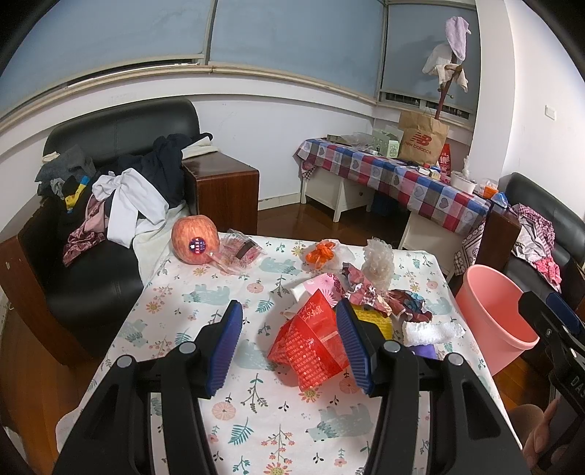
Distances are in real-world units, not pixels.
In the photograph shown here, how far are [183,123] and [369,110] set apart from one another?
1.655 metres

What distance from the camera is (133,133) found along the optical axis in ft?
2.309

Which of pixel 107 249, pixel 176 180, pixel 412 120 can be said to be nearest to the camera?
pixel 107 249

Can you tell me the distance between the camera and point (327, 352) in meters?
0.191

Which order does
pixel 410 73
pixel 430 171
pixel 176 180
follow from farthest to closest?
pixel 410 73, pixel 430 171, pixel 176 180

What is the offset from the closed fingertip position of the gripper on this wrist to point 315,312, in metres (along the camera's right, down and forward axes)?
(0.026, 0.031, 0.095)

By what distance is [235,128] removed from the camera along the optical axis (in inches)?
47.10

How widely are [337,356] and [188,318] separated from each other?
0.185m

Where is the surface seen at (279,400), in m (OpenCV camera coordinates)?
(-0.012, 0.151, 0.187)

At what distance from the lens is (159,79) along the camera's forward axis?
720 millimetres

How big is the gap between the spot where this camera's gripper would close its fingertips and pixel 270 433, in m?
0.139

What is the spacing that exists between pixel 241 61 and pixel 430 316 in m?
1.428

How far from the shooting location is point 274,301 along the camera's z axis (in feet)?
0.986

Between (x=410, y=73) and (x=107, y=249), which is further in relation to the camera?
(x=410, y=73)

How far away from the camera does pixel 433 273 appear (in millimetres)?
369

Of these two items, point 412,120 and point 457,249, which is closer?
point 457,249

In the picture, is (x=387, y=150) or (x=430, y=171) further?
(x=387, y=150)

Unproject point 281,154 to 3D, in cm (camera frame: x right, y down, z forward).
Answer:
(-6.5, -66.2, 149.5)

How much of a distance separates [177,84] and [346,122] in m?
1.383

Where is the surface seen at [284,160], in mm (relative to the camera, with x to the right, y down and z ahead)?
(-45, -632, 1543)

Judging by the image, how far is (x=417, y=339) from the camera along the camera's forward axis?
21.3 centimetres

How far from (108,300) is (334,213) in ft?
4.700

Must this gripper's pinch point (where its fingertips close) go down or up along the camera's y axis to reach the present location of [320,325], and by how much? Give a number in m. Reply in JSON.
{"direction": "down", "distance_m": 0.043}

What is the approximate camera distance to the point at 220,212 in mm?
579

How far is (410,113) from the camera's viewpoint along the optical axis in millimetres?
1172

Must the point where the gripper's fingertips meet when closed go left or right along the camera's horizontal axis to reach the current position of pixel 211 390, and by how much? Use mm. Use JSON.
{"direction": "left", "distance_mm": 28}

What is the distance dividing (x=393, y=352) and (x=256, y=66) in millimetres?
1469
